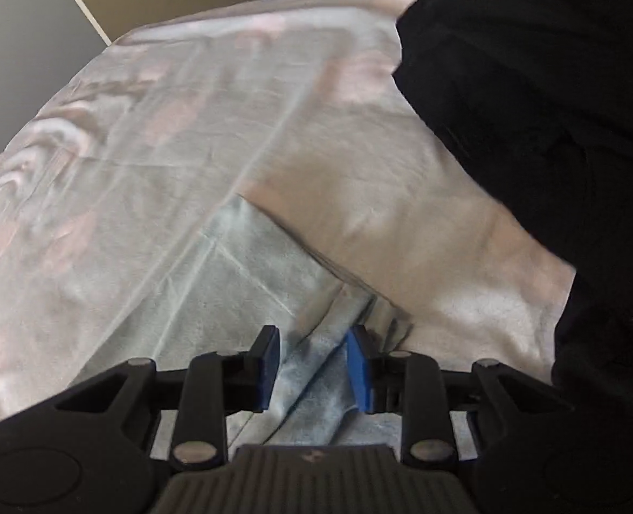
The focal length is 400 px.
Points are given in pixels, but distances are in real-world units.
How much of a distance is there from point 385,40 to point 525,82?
0.582 ft

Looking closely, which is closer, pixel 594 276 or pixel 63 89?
pixel 594 276

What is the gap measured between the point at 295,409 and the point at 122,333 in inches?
5.14

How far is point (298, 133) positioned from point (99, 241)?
0.175 m

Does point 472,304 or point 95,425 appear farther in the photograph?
point 472,304

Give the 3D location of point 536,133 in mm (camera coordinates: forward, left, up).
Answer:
(169, -107, 59)

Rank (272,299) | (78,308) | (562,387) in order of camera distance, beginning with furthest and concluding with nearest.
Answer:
(78,308), (272,299), (562,387)

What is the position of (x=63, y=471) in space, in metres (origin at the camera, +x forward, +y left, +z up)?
(0.046, 0.038, -0.033)

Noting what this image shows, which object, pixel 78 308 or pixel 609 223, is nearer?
pixel 609 223

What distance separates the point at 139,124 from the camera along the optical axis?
37.8 centimetres

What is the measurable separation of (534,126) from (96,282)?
0.947 ft

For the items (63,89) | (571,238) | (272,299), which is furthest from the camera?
(63,89)

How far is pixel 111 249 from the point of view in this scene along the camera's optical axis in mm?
271

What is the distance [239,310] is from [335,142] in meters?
0.121

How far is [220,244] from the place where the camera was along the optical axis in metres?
0.219

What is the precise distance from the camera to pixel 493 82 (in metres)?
0.170

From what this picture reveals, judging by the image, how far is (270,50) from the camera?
0.361 m

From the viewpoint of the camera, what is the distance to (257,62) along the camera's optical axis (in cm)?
35.5

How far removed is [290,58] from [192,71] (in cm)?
14.4

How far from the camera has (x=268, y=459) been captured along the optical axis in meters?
0.055

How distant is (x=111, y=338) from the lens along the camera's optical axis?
220 mm

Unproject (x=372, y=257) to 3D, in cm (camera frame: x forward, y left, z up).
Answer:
(19.0, -2.7, 0.0)

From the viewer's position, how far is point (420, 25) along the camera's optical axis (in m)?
0.230
